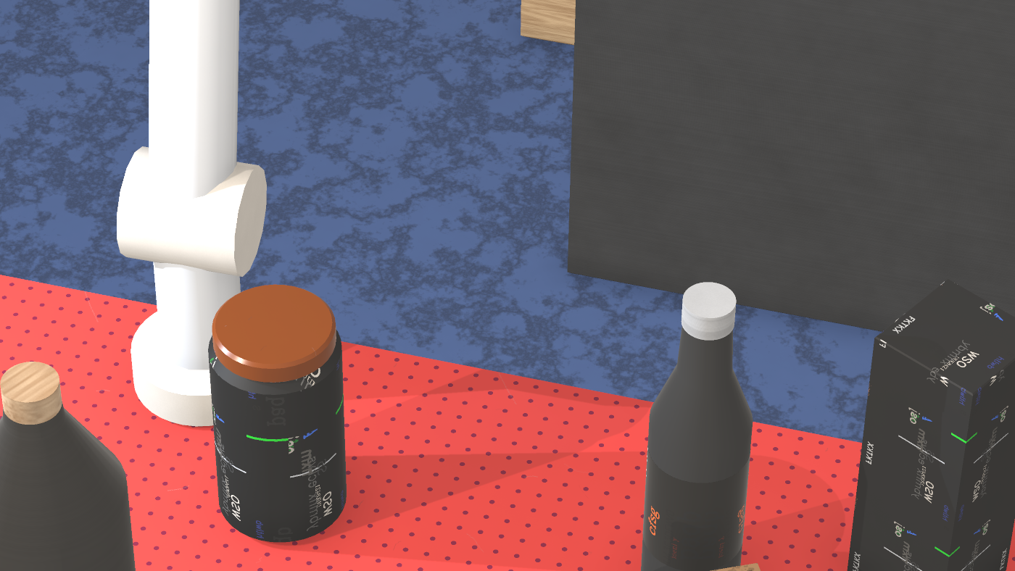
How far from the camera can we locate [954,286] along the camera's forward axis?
1.891 metres

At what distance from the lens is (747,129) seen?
10.837ft

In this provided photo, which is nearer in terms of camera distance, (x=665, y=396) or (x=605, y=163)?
(x=665, y=396)

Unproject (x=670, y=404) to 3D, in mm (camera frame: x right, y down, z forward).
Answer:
(94, 68, 1871)

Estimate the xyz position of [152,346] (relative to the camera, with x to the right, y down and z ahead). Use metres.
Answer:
(-0.226, 0.039, 2.085)

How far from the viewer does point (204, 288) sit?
2.023 meters

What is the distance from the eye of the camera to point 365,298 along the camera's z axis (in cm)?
347.0

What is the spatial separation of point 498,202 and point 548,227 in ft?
0.225

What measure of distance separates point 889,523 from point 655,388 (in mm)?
1438

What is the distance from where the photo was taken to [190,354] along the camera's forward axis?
206.0cm

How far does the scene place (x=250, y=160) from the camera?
11.930ft

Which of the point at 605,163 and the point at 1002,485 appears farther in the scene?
the point at 605,163

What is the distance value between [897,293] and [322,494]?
1.506 metres

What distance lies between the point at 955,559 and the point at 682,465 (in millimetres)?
178

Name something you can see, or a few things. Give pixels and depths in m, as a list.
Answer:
- jar (278, 413): 1.925 m

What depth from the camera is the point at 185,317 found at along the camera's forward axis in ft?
6.688

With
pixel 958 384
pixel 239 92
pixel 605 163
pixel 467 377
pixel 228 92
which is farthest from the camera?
pixel 239 92

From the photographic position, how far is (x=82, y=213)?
140.43 inches
